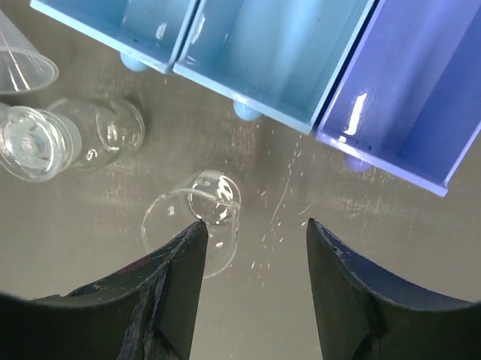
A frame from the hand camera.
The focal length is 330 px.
Q: Would the drawers seen at (273,48) remain out ahead of the end effector after it moves 6 cm forward?
A: Yep.
Q: Compute the lateral displacement of the drawers seen at (273,48) from the center of the fingertips. Use cm. No need to be exact.
A: My estimate is 1 cm right.
